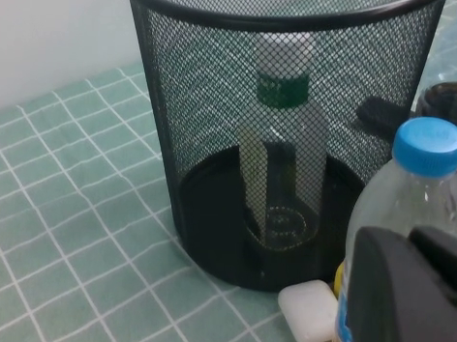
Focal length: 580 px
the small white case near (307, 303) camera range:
452 millimetres
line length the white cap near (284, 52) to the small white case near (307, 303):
213 millimetres
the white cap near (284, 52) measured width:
33 millimetres
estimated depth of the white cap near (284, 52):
339 millimetres
